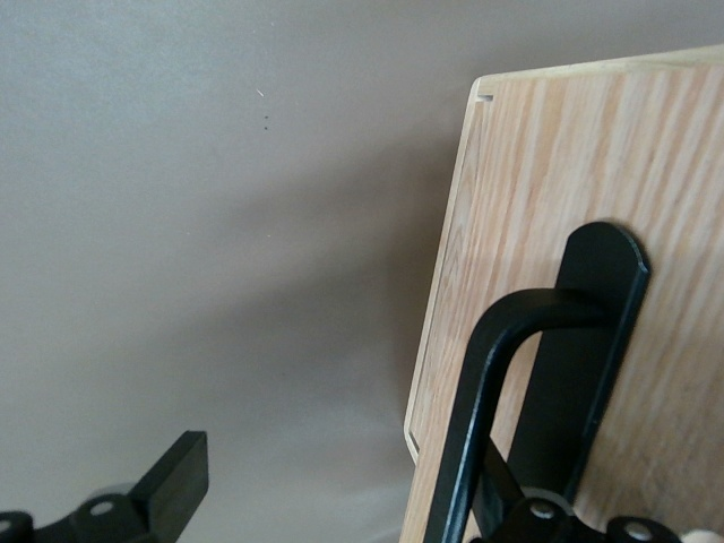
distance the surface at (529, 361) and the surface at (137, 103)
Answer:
28.5 cm
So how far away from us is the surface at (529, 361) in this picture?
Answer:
16.0 cm
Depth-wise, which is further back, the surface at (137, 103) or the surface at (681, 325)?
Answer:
the surface at (137, 103)
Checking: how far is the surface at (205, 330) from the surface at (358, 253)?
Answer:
13.9 cm
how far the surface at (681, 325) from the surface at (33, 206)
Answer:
36.0 cm
